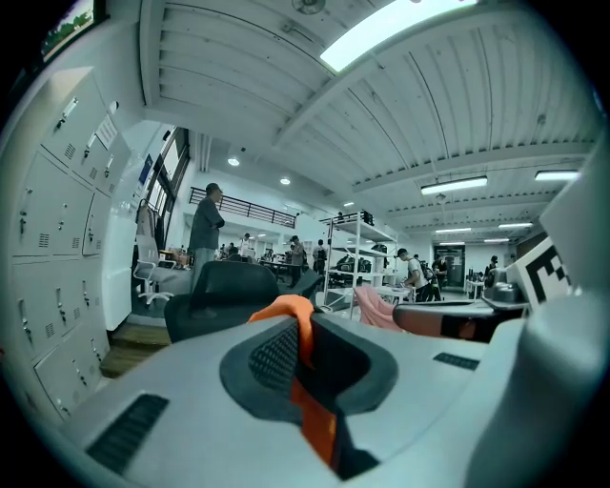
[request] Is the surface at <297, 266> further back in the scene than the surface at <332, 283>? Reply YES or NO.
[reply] NO
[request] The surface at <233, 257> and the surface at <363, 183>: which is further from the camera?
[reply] The surface at <233, 257>
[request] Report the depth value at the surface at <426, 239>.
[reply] Approximately 4.30 meters
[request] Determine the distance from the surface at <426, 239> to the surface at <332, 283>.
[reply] Approximately 3.84 meters
